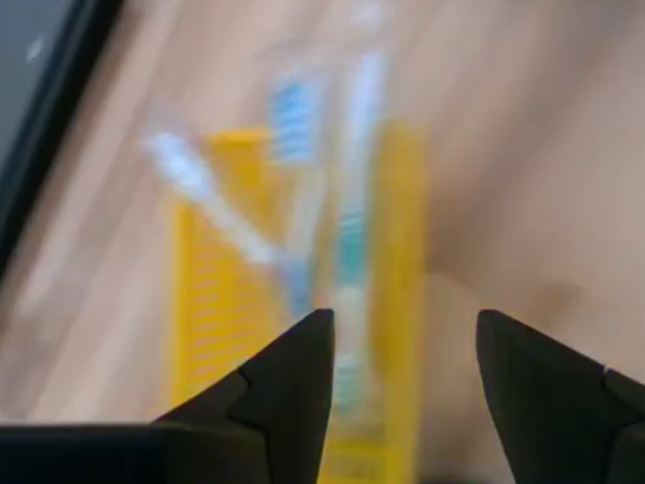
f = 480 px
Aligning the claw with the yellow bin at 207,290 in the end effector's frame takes 0.084 m left and 0.038 m down.
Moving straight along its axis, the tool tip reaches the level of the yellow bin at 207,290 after 0.107 m.
